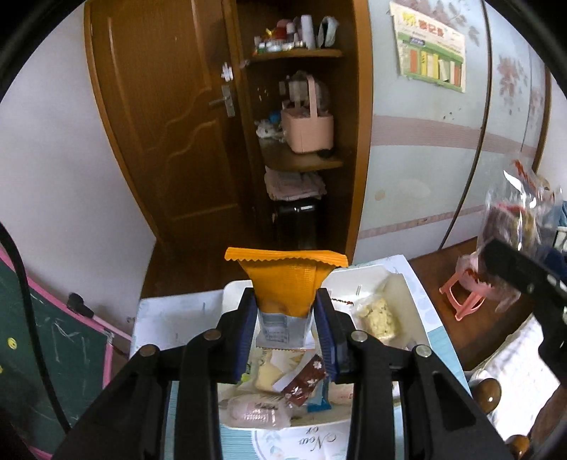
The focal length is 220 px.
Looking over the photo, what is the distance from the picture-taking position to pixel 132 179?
1.137 m

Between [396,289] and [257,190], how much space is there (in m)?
1.145

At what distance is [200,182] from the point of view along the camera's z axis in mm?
1283

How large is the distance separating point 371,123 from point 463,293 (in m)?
1.154

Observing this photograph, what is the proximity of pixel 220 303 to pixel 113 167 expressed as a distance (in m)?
1.206

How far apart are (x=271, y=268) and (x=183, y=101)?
123.9 cm

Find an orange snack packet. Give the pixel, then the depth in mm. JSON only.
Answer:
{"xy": [285, 279], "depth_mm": 97}

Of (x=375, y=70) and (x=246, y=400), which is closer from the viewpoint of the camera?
(x=246, y=400)

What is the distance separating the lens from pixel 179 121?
3.250ft

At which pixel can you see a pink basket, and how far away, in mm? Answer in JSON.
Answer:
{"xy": [307, 131], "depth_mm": 736}

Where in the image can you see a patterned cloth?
(304,443)

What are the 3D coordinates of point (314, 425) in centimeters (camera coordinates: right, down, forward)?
(3.9, 22.5, 19.1)

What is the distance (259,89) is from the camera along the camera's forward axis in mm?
948

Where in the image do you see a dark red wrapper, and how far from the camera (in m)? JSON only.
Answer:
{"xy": [304, 380], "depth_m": 0.254}

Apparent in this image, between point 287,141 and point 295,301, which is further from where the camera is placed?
point 287,141

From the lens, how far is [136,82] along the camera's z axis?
75.1 cm

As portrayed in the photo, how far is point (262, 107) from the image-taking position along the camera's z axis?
3.351ft

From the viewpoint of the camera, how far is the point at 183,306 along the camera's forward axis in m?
0.421

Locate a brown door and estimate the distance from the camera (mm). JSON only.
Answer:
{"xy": [170, 116], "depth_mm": 958}

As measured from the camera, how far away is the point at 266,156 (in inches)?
32.87

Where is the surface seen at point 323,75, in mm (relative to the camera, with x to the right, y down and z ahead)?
(158, -621, 639)

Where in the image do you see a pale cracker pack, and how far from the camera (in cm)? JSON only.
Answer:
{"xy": [377, 316], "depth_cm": 33.8}

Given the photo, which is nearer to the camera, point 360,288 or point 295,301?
point 295,301
